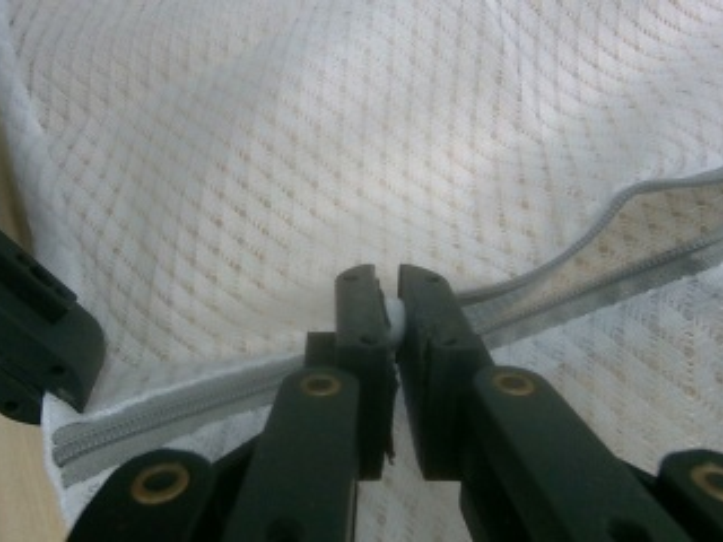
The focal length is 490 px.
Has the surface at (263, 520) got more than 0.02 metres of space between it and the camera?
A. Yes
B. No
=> A. Yes
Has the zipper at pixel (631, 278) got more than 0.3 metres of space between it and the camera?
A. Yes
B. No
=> B. No
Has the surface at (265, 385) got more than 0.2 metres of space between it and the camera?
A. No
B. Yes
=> A. No
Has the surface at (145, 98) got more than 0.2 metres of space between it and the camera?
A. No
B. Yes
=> A. No
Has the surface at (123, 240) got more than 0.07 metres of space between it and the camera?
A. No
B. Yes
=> B. Yes
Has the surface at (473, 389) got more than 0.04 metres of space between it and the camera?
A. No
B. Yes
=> B. Yes
